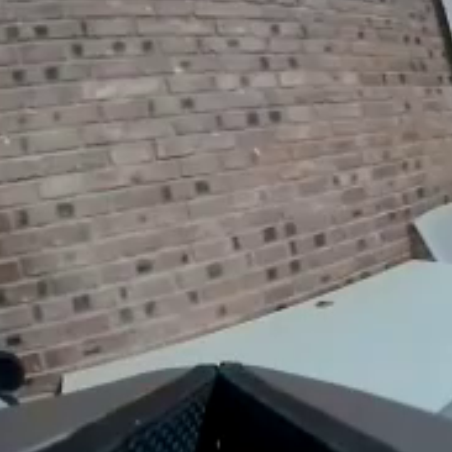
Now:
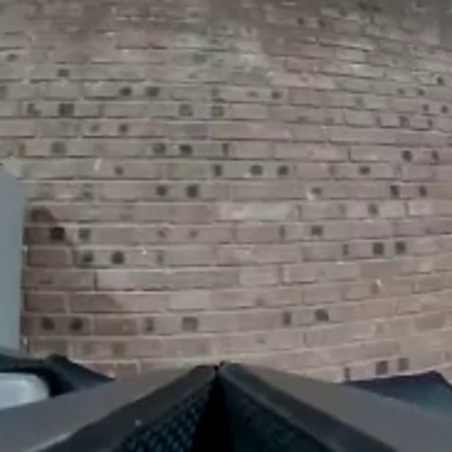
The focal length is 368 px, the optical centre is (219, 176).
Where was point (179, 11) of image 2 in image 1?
out of view
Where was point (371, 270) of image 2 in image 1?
[248, 139]
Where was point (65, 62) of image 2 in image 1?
out of view
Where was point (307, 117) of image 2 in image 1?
out of view
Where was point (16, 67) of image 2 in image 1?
out of view
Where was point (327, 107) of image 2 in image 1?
out of view
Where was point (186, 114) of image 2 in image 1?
out of view
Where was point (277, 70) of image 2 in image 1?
out of view
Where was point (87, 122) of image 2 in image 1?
out of view
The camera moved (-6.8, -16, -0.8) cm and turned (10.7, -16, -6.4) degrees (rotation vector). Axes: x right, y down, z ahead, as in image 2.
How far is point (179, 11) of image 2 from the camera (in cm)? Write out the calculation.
Same point in image 1: out of view, so can't triangulate
Depth ≈ 114.2 cm
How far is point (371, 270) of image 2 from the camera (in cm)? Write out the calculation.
Same point in image 1: (248, 139)
Lens distortion: too large to triangulate
Depth ≈ 102.2 cm
